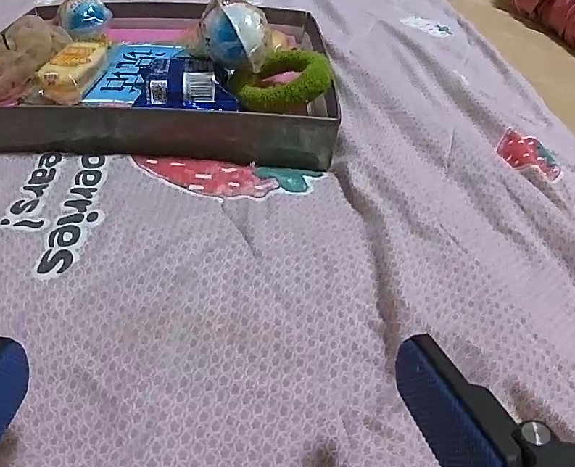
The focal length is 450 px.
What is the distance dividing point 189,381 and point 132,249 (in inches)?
2.94

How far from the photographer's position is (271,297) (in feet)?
0.614

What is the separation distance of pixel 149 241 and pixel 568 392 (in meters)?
0.211

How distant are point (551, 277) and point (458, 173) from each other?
0.317 feet

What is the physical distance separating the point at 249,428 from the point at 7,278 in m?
0.127

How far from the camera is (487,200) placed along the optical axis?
0.866ft

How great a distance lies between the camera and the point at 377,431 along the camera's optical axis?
0.149m

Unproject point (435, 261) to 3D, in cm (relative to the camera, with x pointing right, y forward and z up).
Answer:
(7.5, 21.7, -1.4)

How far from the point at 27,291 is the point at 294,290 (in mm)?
118

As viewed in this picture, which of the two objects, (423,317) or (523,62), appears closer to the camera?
(423,317)

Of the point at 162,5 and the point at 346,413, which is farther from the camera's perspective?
the point at 162,5

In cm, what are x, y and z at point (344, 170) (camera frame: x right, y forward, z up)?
(3.5, 27.3, 3.8)

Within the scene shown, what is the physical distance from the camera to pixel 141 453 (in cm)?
12.8

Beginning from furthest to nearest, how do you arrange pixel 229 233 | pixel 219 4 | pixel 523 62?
pixel 523 62, pixel 219 4, pixel 229 233

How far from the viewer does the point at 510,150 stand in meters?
0.313

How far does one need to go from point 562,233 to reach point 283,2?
42.5cm

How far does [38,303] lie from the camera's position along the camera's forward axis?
16.5 centimetres

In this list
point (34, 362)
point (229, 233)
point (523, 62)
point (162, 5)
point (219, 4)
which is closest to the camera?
point (34, 362)

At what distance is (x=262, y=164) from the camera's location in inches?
10.97

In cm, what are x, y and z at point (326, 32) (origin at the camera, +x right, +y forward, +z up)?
(4.8, 44.5, 21.3)

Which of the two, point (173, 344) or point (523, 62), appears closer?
point (173, 344)

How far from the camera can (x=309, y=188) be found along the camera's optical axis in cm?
26.2

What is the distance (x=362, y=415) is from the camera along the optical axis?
0.501ft
